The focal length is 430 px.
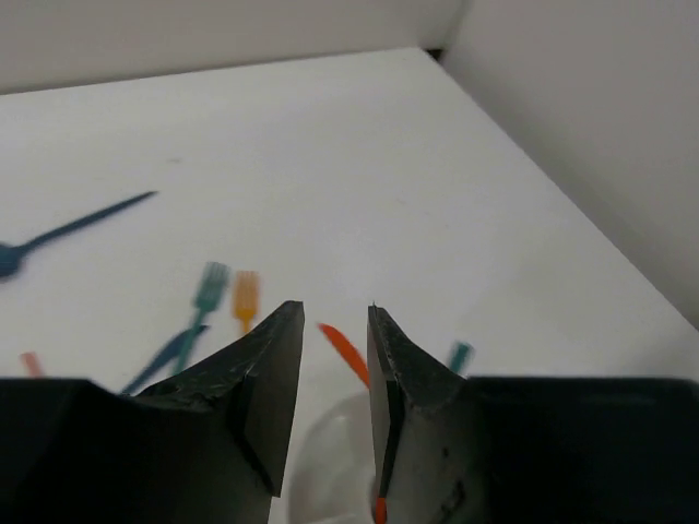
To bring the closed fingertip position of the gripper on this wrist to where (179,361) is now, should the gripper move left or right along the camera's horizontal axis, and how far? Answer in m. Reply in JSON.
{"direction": "left", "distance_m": 0.139}

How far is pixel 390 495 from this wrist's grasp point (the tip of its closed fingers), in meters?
0.082

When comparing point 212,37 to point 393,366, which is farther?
point 212,37

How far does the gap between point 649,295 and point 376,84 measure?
503 millimetres

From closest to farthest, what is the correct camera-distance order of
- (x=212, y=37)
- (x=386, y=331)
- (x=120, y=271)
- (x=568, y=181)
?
(x=386, y=331) < (x=120, y=271) < (x=212, y=37) < (x=568, y=181)

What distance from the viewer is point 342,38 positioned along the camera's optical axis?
65.7 centimetres

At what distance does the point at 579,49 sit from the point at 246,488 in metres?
0.781

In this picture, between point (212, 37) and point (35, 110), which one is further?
point (212, 37)

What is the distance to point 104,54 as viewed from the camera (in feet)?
1.601

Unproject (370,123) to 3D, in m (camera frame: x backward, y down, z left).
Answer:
(-0.610, -0.202, -0.030)

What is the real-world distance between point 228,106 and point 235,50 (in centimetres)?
9.2

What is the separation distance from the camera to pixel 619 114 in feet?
2.094

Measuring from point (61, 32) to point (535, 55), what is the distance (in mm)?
677

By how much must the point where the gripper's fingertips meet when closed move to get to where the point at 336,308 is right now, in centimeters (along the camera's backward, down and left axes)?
(-29.0, 2.7, 0.7)

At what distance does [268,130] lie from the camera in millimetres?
543

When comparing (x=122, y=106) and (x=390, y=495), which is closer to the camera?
(x=390, y=495)

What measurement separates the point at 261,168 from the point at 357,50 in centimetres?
32.3

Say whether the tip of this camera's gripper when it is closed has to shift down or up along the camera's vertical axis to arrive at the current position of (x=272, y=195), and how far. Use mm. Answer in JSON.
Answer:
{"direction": "up", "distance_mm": 97}

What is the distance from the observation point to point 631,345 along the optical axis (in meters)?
0.536

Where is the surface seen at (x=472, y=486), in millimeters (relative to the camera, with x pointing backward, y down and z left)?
(-36, 19, -10)

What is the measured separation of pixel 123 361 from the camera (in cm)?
35.3

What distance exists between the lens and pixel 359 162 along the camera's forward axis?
56.3 cm

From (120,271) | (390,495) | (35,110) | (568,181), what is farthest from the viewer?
(568,181)

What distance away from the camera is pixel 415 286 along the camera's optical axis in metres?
0.484

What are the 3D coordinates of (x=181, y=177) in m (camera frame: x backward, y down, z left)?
(-0.467, -0.097, 0.183)

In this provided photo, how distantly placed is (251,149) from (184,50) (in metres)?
0.160

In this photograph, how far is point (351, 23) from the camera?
2.107ft
